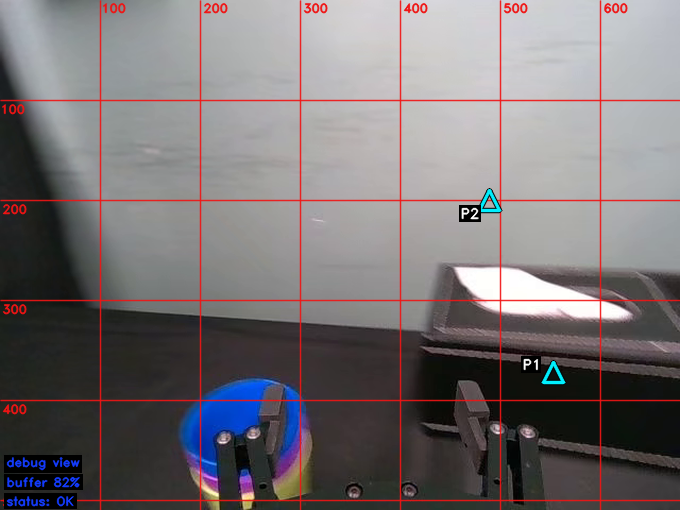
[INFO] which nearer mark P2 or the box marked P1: the box marked P1
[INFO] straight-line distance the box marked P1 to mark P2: 41.2 cm
